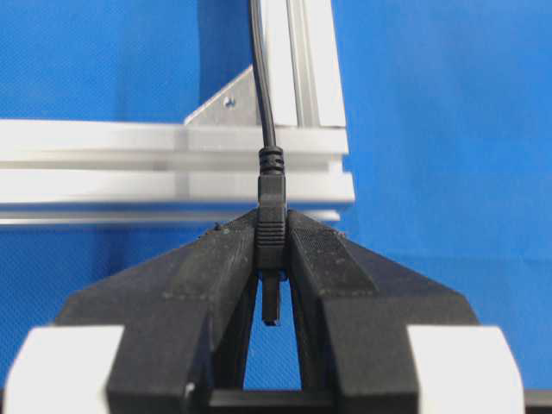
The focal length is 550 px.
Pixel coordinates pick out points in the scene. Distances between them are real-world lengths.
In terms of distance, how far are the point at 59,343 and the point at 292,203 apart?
135mm

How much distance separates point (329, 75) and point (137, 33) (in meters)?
0.09

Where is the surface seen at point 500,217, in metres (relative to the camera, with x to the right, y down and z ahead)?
(0.102, 0.006, 0.238)

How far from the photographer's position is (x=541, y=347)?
0.716 feet

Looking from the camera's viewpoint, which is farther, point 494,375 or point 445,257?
point 445,257

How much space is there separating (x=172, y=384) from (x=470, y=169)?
0.21m

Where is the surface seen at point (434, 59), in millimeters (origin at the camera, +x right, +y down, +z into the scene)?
(81, -69, 264)

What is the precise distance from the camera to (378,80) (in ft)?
0.83

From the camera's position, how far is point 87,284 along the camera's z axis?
0.643 ft

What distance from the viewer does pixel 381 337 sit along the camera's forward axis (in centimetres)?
6.8

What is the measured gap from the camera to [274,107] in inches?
8.06

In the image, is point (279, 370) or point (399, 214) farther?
point (399, 214)

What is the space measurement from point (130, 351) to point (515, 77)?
0.850 ft

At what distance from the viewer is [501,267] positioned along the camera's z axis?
22.9cm

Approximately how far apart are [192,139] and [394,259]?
3.72 inches

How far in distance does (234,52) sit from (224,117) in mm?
53

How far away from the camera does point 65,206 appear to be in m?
0.18

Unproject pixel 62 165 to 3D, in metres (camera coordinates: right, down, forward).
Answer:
(-0.069, -0.013, 0.187)

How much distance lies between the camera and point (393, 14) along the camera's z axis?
26.9 centimetres

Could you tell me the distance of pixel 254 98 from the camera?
0.21m

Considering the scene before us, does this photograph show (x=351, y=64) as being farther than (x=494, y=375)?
Yes

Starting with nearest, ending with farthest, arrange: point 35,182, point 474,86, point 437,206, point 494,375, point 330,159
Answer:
point 494,375 < point 35,182 < point 330,159 < point 437,206 < point 474,86

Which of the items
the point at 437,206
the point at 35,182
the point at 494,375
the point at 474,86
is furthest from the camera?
the point at 474,86
